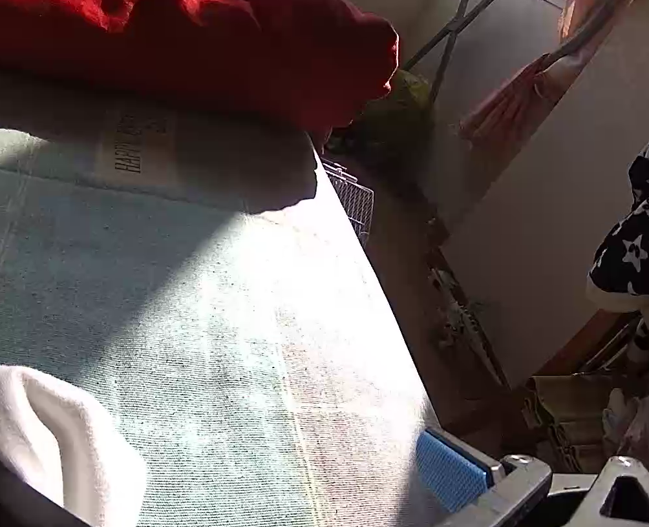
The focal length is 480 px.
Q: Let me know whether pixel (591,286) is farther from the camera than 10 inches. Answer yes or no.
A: yes
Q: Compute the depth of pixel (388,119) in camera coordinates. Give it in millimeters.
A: About 1992 millimeters.
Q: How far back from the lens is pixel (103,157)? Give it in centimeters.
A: 38.2 centimeters from the camera.
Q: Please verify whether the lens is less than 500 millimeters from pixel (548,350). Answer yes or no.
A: no
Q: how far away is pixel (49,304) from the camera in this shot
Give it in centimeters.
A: Around 25.6 centimeters.
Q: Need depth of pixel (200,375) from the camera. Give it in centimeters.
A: Roughly 27.9 centimeters.
